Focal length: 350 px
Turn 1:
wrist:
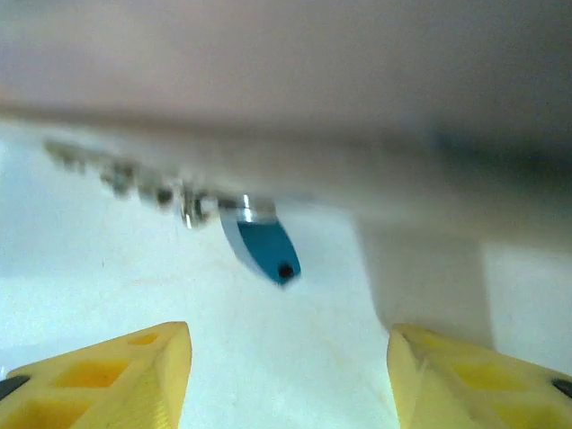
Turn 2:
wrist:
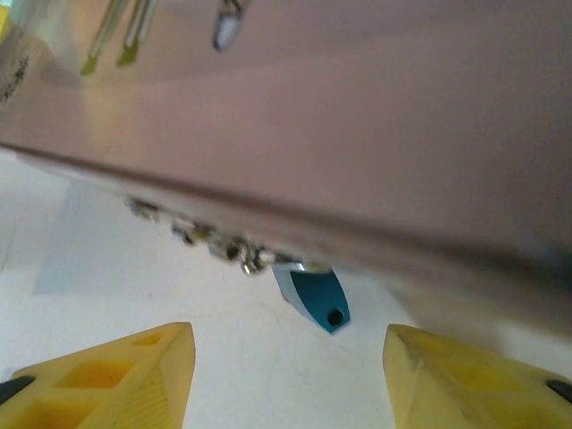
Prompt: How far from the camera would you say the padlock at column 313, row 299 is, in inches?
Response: 3.6

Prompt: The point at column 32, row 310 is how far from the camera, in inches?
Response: 10.3

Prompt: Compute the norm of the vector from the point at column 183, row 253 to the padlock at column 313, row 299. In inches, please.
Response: 3.7

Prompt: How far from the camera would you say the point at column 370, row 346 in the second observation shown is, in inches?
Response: 4.2

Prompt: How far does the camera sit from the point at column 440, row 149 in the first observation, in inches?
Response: 3.8

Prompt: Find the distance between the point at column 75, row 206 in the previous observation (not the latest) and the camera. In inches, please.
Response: 7.5

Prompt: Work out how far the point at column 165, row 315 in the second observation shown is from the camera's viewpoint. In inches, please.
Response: 6.6

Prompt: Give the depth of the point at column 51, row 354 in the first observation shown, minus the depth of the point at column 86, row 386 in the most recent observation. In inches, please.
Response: 4.6

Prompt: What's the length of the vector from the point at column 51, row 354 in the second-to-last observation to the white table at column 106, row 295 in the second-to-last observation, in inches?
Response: 2.2

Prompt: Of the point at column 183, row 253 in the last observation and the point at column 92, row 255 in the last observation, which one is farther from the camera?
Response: point at column 92, row 255 in the last observation

